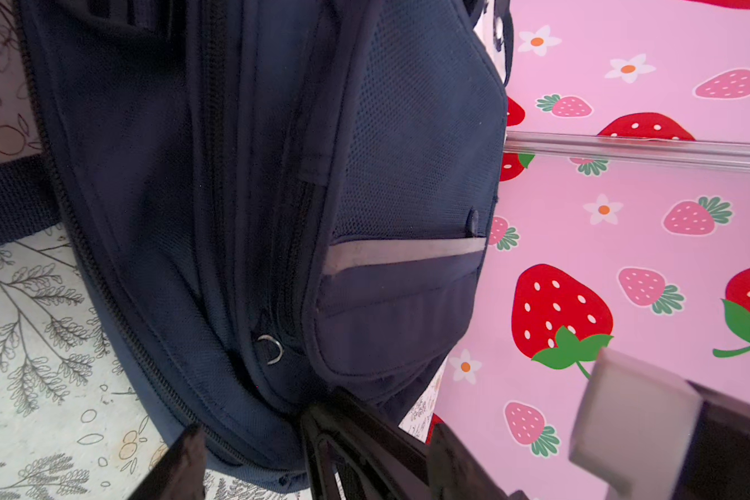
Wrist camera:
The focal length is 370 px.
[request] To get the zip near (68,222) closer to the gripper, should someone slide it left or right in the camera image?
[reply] right
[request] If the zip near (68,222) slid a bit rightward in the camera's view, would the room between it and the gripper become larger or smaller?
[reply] smaller
